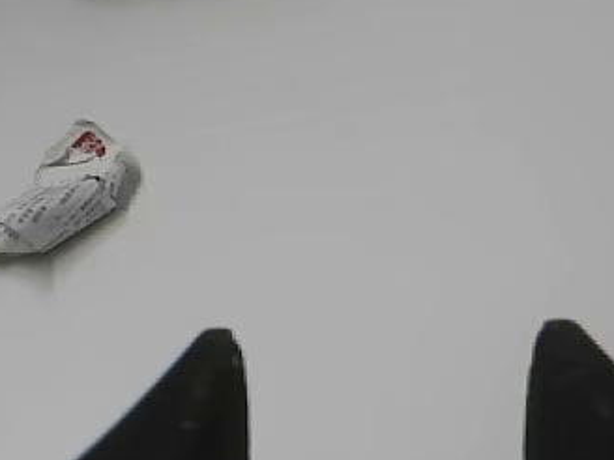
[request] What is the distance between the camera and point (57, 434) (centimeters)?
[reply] About 36.3 centimetres.
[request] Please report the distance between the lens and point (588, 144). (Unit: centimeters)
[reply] About 40.5 centimetres.
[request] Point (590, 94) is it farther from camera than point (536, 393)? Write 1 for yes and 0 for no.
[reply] 1
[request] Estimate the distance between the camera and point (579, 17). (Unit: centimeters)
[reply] About 45.1 centimetres.
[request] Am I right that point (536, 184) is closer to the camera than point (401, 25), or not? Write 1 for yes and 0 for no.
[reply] 1
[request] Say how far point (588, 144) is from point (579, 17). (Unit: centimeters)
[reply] About 8.3 centimetres.
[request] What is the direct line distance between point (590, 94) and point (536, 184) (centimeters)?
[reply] About 6.0 centimetres.
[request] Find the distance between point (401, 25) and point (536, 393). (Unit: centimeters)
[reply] About 37.5 centimetres.
